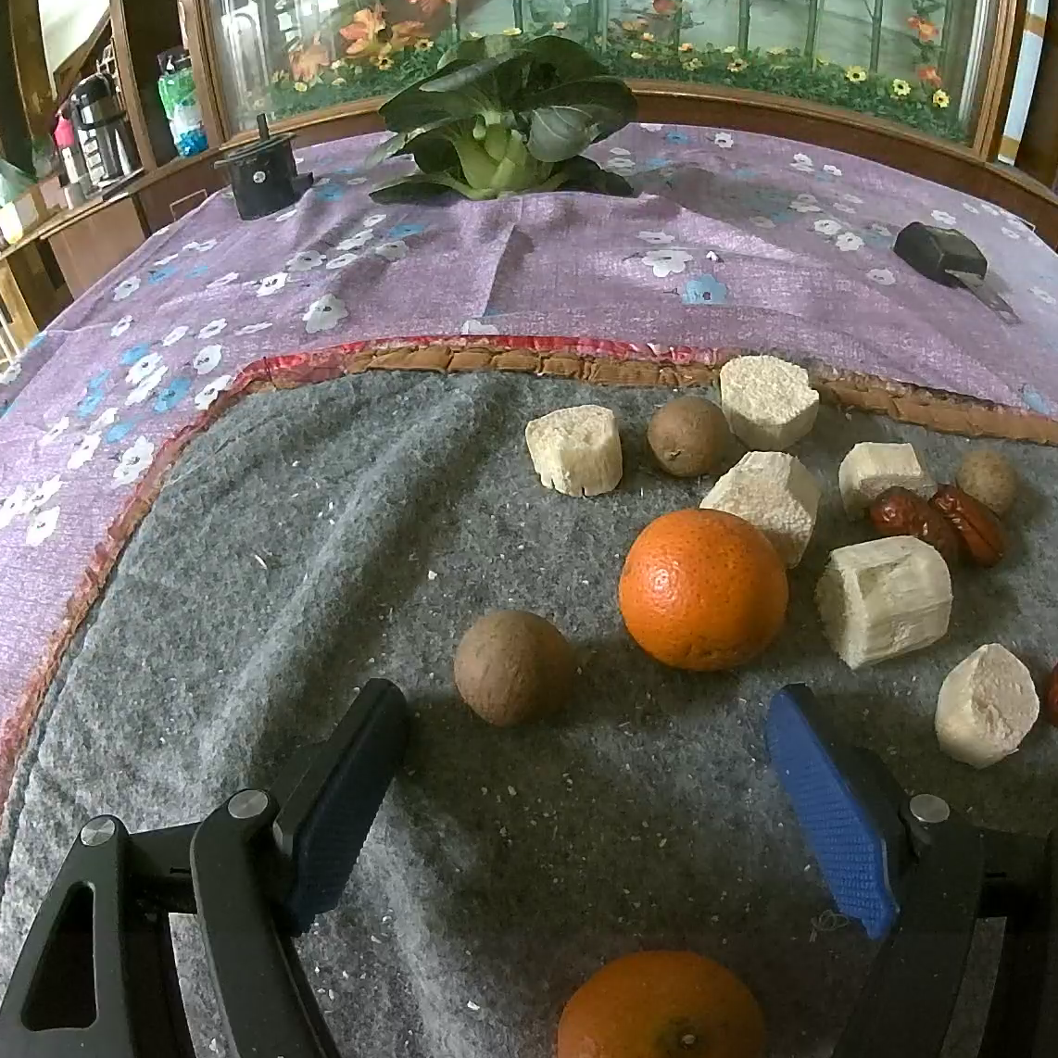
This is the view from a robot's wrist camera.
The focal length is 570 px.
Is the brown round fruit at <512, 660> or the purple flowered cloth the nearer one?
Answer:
brown round fruit
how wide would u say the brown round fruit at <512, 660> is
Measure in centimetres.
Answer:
2.3
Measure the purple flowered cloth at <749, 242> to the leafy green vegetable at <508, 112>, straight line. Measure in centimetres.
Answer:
16.2
